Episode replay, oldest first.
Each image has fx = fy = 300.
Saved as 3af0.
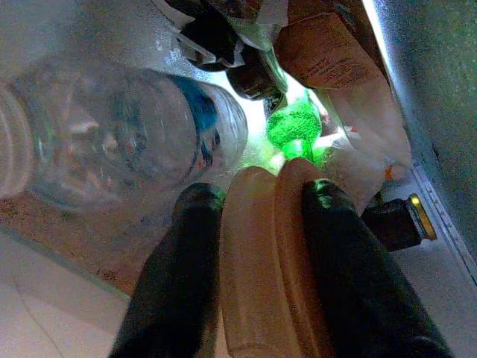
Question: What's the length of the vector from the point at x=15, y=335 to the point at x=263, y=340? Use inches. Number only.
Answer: 2.9

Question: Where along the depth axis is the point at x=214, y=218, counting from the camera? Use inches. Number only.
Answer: 3.1

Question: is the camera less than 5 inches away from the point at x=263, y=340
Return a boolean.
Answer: true

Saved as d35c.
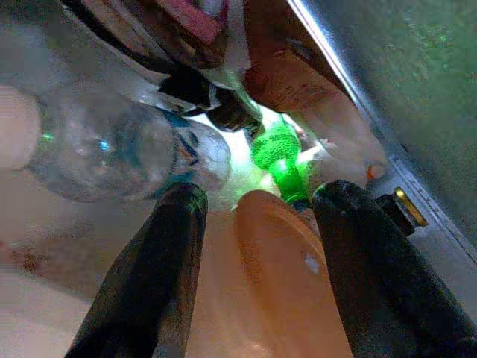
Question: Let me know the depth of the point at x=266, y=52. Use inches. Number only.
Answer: 10.7

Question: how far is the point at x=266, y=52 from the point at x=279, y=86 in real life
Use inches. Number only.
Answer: 1.4

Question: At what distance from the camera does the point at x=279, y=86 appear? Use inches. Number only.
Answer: 11.6

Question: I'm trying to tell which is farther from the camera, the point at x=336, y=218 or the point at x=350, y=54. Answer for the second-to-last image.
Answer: point at x=350, y=54

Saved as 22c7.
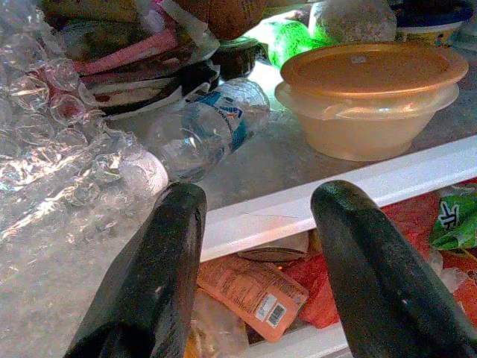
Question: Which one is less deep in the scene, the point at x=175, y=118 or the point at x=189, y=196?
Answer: point at x=189, y=196

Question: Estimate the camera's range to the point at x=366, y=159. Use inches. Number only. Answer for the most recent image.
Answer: 9.5

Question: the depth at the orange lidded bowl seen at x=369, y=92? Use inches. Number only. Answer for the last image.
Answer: 7.7

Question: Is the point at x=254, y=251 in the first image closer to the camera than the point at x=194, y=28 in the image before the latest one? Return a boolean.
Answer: true

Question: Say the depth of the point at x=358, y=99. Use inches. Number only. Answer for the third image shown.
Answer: 7.9

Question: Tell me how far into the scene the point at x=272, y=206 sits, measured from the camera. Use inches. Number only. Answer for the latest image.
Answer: 8.0

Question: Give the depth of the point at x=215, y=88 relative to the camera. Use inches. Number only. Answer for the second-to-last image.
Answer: 11.6

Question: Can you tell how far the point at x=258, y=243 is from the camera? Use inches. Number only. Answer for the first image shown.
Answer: 3.1

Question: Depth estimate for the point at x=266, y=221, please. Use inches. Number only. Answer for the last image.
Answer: 7.6

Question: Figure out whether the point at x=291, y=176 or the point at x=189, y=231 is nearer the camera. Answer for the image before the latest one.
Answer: point at x=189, y=231

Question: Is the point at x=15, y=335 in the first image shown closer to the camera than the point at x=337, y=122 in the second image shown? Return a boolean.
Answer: true

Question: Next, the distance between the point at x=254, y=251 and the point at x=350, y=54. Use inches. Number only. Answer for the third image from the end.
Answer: 8.8

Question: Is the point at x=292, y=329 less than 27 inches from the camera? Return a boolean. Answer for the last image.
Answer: true

